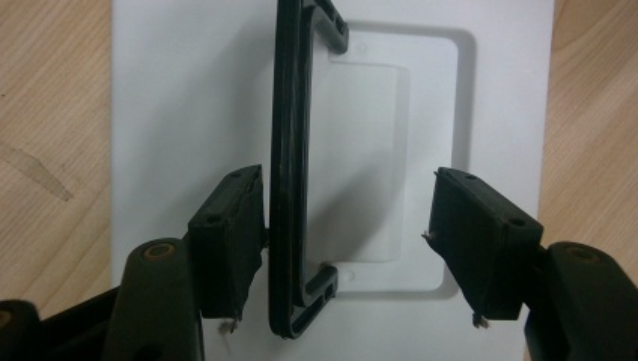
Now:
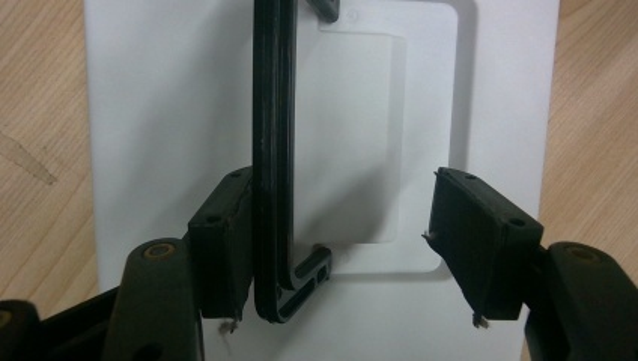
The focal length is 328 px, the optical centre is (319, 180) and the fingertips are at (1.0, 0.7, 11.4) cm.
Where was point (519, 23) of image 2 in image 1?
[515, 56]
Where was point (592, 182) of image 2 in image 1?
[586, 205]
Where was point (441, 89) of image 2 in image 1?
[443, 115]
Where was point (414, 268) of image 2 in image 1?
[417, 287]
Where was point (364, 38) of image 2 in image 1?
[371, 68]
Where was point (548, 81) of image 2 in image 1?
[543, 108]
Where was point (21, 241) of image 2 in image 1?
[35, 255]
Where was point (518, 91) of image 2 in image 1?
[514, 118]
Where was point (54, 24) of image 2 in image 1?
[79, 50]
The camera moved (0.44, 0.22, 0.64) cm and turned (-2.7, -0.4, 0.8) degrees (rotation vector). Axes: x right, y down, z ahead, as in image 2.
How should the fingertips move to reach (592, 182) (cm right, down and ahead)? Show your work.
In image 1: (586, 205)
Lens distortion: small
Without the rotation = (586, 205) rotated by (2.7, 0.4, -0.8) degrees = (589, 186)
Disparity in y = 186 - 182 = 4 px, too small to triangulate
Depth by eye: about 15.9 cm
Right of the camera: about 13.4 cm
Down from the camera: about 0.1 cm
Offset = (right, down, depth) - fingertips = (13.4, 0.1, 15.9) - (1.0, 0.7, 11.4) = (12.4, -0.6, 4.5) cm
Between the fingers? no
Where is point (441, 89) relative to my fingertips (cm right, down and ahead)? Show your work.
In image 1: (443, 115)
Lens distortion: small
Without the rotation = (443, 115) rotated by (2.7, 0.4, -0.8) degrees = (446, 97)
Disparity in y = 97 - 89 = 8 px, too small to triangulate
Depth by eye: about 13.3 cm
Right of the camera = (x - centre x) * depth / focal length = (441 - 319) * 13.3 / 328 = 4.9 cm
Down from the camera = (y - centre y) * depth / focal length = (89 - 180) * 13.3 / 328 = -3.7 cm
Offset = (right, down, depth) - fingertips = (4.9, -3.7, 13.3) - (1.0, 0.7, 11.4) = (3.9, -4.4, 1.9) cm
Between the fingers? no
